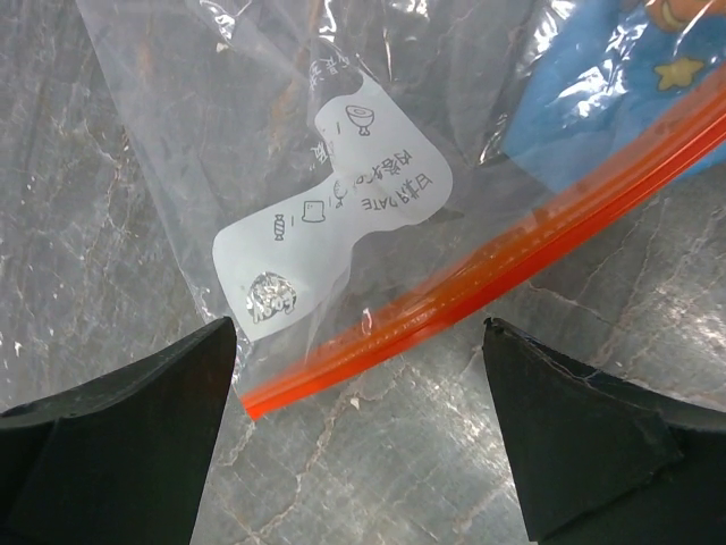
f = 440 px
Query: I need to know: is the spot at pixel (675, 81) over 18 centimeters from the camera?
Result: no
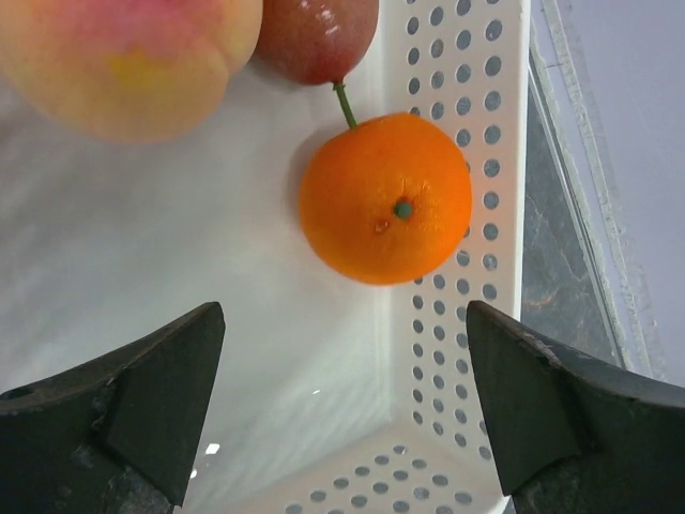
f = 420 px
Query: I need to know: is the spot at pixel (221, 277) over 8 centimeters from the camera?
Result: yes
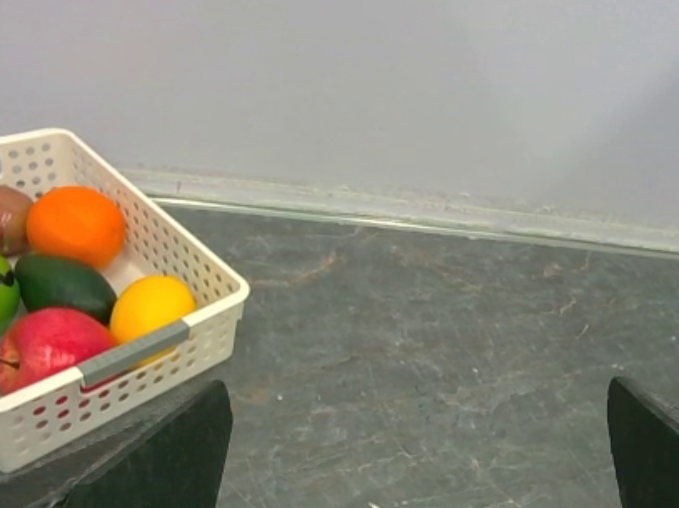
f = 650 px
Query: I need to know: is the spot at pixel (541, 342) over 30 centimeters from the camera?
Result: yes
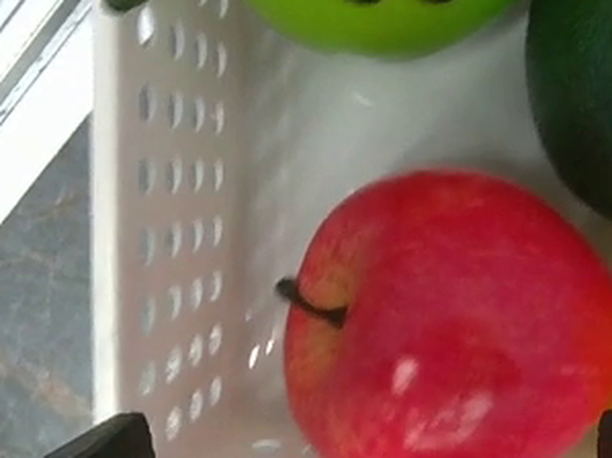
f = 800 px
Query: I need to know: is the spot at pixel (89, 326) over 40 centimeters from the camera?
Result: no
